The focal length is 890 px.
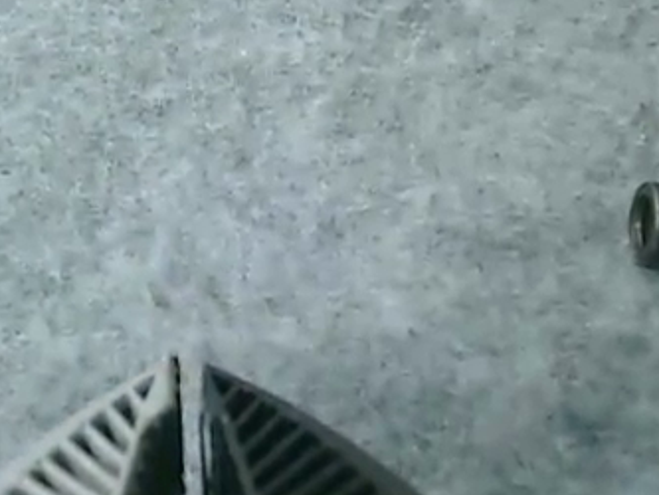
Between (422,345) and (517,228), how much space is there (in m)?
0.036

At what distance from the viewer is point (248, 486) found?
0.104 metres

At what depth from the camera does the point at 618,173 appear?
21.5 cm

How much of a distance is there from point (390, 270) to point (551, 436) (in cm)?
4.9

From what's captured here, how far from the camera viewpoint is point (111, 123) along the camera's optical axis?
22.0cm

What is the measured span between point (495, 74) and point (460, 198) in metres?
0.039

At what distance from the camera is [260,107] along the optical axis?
222 mm

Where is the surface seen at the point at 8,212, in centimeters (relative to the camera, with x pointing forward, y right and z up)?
(20.9, -7.7, 0.8)

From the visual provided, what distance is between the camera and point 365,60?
22.8cm

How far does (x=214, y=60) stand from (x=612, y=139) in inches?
3.96

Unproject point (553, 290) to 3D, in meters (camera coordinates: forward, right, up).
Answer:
(0.201, 0.049, -0.009)

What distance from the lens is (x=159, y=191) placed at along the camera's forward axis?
8.33 inches

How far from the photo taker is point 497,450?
0.607ft

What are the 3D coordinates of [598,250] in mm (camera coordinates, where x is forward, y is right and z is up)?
(205, 60, -1)

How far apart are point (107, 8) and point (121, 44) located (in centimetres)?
1.3

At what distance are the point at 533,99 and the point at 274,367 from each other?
0.094 m

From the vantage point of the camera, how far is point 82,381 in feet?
0.619

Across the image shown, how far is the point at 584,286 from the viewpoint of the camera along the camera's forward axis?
201mm
